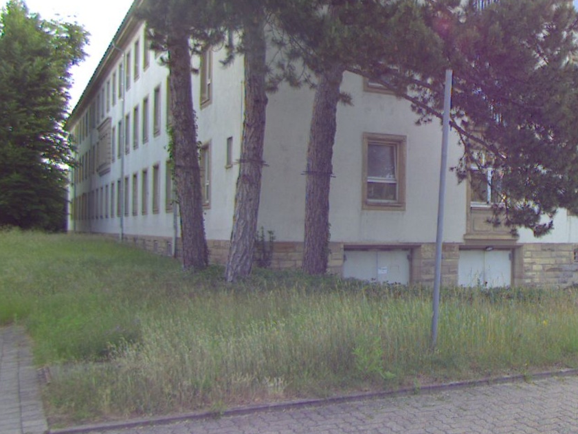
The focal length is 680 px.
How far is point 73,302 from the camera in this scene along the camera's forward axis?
10658 mm

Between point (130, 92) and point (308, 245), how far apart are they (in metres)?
25.7

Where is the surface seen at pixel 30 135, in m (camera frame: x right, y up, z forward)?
(-17.96, 5.54, 51.64)

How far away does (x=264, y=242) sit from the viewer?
63.6ft

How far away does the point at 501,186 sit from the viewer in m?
13.5

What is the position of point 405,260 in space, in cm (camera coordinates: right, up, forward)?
(375, -135, 2153)

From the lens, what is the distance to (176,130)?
1552cm

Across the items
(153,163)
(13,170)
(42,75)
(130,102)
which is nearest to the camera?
(153,163)

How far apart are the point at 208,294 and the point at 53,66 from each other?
41785 millimetres

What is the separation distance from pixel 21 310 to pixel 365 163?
1576 cm

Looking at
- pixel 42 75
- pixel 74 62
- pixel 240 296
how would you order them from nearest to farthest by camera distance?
pixel 240 296 → pixel 42 75 → pixel 74 62

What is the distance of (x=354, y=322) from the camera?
6769 mm

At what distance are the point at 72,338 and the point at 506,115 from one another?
8.00m

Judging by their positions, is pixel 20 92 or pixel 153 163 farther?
pixel 20 92

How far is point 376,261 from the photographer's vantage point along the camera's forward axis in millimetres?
21151

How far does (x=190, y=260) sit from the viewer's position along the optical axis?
15.7 m

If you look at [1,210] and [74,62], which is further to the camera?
[74,62]

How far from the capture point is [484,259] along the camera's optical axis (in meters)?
22.6

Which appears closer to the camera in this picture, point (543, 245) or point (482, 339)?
point (482, 339)

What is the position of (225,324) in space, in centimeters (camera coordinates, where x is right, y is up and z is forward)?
(-67, -116, 772)

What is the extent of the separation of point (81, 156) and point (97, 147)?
1223cm

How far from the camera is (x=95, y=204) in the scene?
5344cm

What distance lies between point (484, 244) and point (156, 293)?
1383 centimetres
